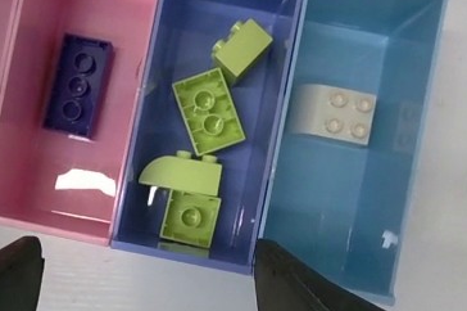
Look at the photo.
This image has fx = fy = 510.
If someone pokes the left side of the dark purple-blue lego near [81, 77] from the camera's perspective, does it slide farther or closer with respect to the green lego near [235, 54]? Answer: closer
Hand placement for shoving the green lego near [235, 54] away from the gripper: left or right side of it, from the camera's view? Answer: left
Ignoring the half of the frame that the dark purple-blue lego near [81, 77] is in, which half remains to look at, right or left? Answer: right
